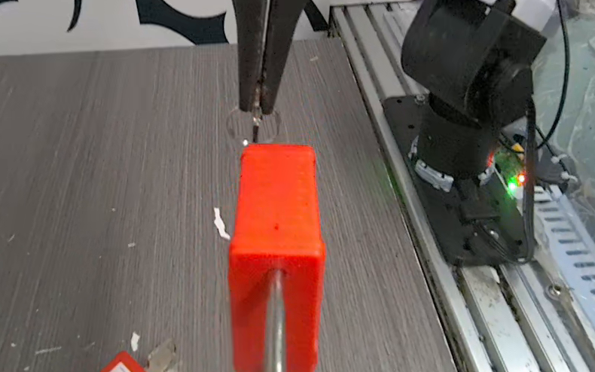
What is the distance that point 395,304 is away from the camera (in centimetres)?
36.7

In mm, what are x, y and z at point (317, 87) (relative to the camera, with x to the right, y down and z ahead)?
(20, -101, 555)

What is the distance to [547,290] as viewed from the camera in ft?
1.218

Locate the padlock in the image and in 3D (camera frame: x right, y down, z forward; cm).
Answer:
(277, 251), at (-0.4, 1.2, 10.3)

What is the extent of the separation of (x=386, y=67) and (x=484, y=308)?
0.303 metres

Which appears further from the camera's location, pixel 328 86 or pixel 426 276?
pixel 328 86

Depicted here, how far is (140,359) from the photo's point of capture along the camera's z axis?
1.077 ft

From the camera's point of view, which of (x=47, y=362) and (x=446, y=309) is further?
(x=446, y=309)

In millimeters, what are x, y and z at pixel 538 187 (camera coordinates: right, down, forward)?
(207, 1, 454)

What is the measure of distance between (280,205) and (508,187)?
1.247 feet

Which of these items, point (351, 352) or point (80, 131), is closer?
point (351, 352)

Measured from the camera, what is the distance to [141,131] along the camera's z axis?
0.495 m

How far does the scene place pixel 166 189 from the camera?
0.439 meters

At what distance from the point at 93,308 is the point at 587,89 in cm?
52.4

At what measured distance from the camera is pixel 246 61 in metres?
0.171

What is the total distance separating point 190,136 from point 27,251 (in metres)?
0.178

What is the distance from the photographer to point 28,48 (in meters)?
0.655

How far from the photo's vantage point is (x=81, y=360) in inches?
12.80
